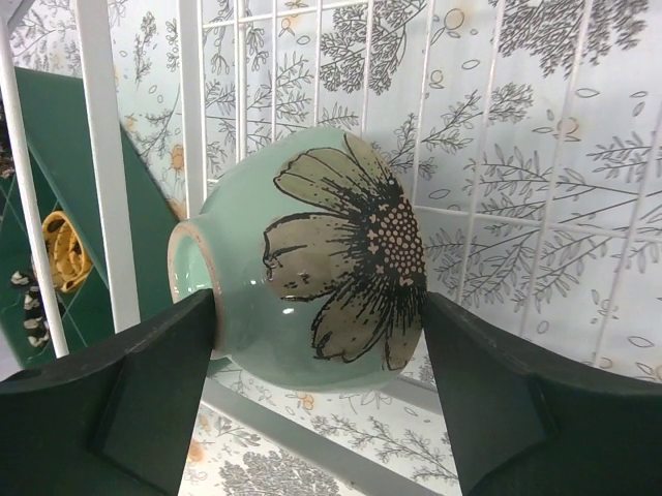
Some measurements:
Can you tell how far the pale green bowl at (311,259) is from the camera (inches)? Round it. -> 5 inches
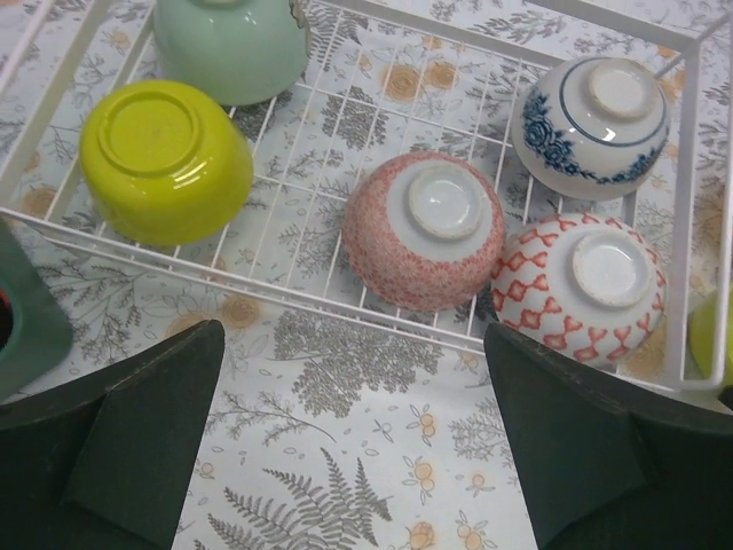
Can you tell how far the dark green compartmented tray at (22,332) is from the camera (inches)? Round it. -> 10 inches
